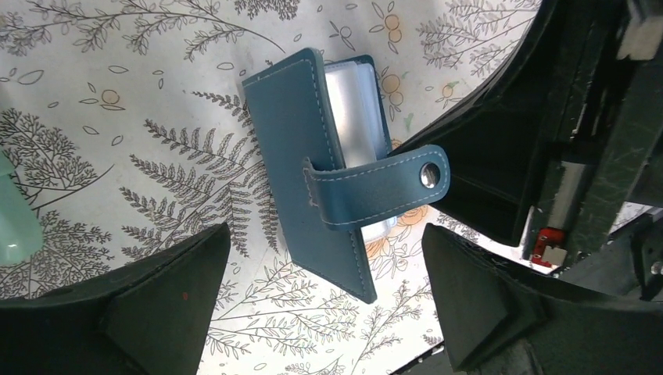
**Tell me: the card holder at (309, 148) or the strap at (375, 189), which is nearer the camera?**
The strap.

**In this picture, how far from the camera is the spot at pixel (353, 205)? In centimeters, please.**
11.8 cm.

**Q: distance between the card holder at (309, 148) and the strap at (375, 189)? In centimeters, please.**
3.6 cm.

